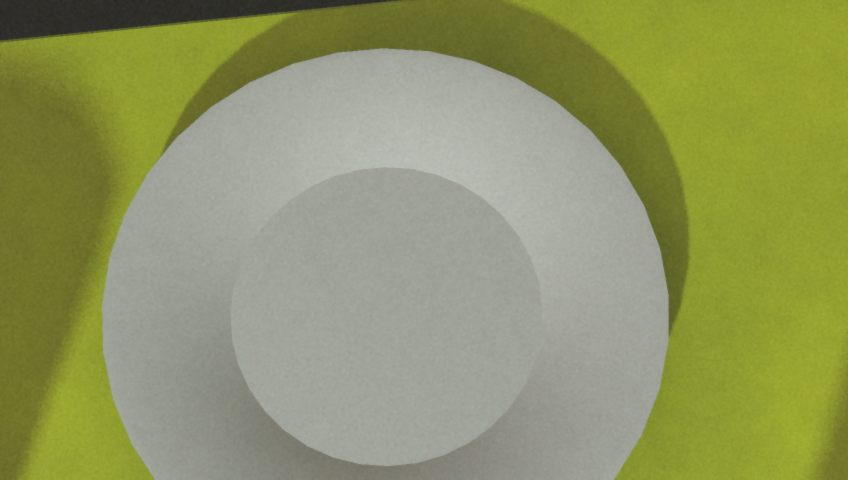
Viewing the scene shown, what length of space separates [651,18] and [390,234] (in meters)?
0.12

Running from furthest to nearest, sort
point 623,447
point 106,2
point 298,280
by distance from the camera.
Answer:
point 106,2 > point 298,280 > point 623,447

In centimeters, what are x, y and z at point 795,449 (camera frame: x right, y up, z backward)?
(11.4, -6.4, -40.1)

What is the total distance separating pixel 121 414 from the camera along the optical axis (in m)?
0.39

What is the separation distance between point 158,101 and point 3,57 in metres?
0.06

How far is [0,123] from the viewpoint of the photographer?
43.7 cm

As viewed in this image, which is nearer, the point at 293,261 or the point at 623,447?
the point at 623,447

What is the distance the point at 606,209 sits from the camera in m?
0.41

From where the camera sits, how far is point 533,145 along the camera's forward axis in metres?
0.42

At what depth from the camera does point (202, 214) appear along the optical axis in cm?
41.5

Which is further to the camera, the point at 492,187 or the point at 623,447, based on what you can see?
the point at 492,187

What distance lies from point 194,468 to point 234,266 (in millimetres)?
67

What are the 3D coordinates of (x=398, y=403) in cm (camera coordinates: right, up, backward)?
(-0.8, -5.0, -40.1)

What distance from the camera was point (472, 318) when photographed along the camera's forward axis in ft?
1.35

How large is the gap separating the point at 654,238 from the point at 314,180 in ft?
0.36

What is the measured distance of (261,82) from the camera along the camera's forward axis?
1.398ft

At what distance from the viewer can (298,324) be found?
0.41m

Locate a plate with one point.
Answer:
[385,284]
